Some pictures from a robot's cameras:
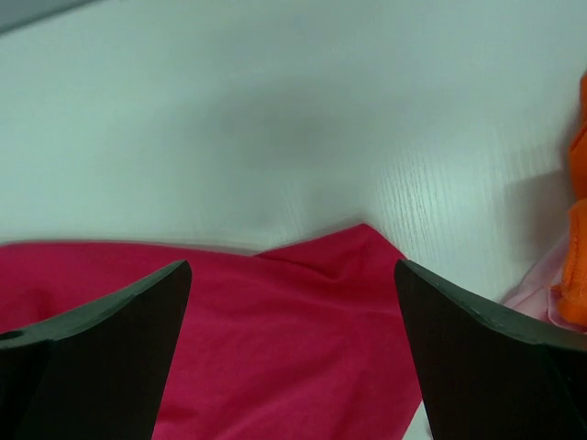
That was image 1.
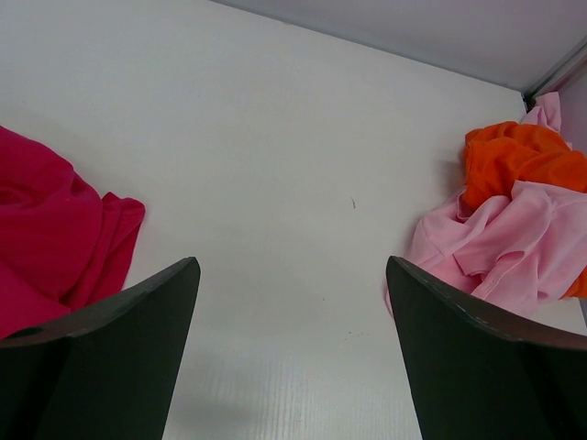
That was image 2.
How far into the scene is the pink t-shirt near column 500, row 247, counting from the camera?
Roughly 36.9 cm from the viewpoint.

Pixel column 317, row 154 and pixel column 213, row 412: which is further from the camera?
Pixel column 317, row 154 is further.

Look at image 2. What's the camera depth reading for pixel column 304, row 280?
It's about 35.5 cm away.

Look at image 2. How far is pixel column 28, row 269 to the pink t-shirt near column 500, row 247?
They're about 42.2 cm apart.

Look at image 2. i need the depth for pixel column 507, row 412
Somewhere near 6.8 cm.

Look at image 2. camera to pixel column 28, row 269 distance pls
The depth is 25.9 cm.

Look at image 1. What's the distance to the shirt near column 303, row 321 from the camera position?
The camera is 27.3 cm from the shirt near column 303, row 321.

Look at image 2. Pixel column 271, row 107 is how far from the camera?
It's about 44.4 cm away.

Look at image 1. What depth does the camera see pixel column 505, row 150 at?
Looks like 23.7 cm.

